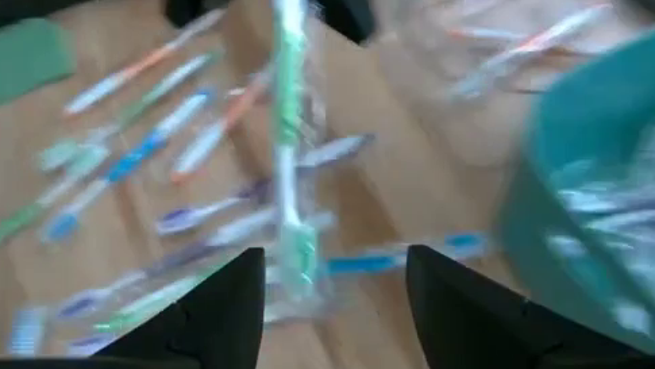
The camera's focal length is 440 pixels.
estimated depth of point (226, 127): 37.2 cm.
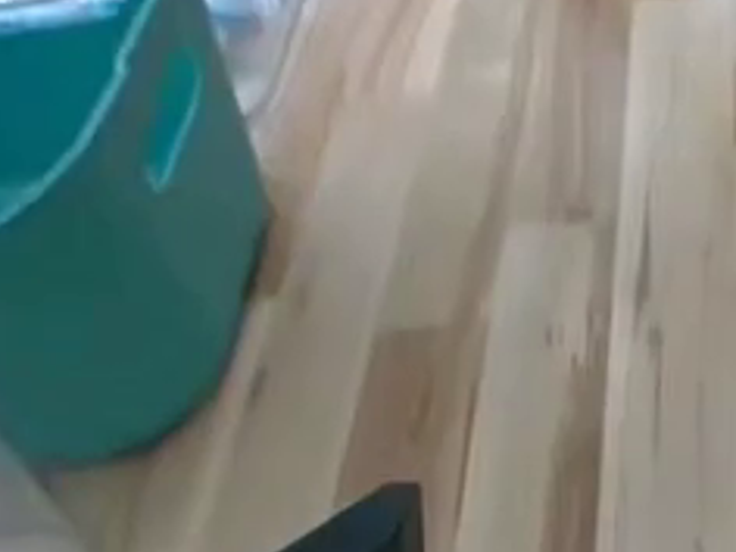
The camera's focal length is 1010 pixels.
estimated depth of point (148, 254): 33.2 cm.
